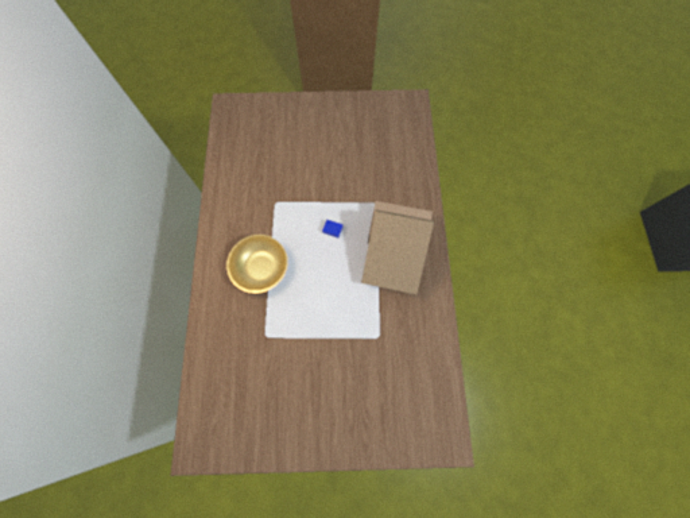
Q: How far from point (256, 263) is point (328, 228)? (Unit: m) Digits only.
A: 0.165
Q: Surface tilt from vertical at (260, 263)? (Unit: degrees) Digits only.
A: 90
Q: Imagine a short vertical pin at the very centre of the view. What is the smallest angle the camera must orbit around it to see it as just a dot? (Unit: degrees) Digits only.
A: 18
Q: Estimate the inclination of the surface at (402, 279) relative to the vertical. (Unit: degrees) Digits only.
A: 57
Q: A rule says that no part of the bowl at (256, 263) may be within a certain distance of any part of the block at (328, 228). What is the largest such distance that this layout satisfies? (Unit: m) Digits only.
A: 0.088
